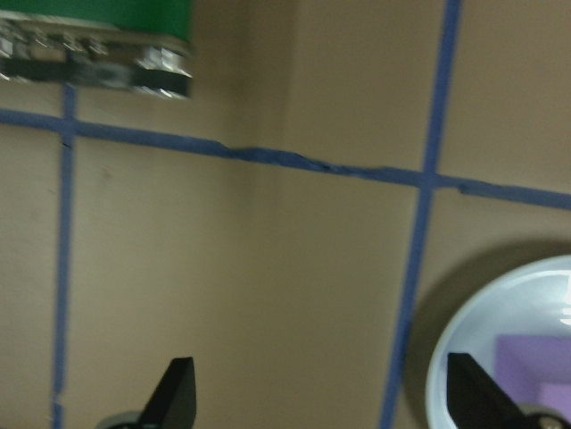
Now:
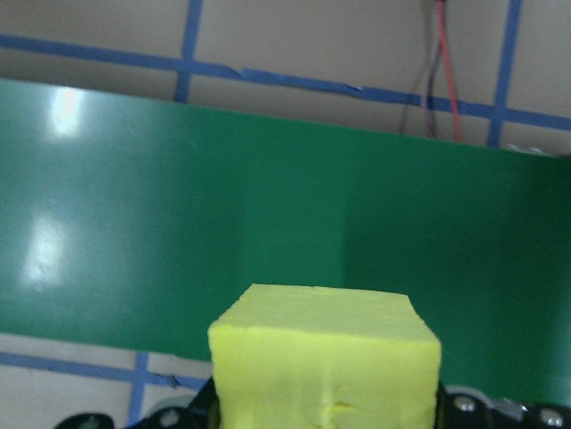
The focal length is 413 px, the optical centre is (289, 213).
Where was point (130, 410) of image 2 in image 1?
out of view
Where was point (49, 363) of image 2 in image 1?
out of view
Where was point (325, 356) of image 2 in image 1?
out of view
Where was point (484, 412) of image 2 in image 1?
on the gripper
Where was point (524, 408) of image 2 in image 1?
on the gripper
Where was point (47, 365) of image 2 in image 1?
out of view
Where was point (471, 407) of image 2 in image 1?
on the gripper
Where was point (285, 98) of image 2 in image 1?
out of view
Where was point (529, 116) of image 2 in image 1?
out of view
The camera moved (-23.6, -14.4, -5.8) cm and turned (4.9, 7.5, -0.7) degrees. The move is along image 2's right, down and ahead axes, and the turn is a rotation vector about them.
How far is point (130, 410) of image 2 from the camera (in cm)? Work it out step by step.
Match in image 1: out of view, so can't triangulate
Estimated depth ≈ 32.9 cm
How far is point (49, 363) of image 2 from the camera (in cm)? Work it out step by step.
Match in image 1: out of view, so can't triangulate
Estimated depth ≈ 32.3 cm
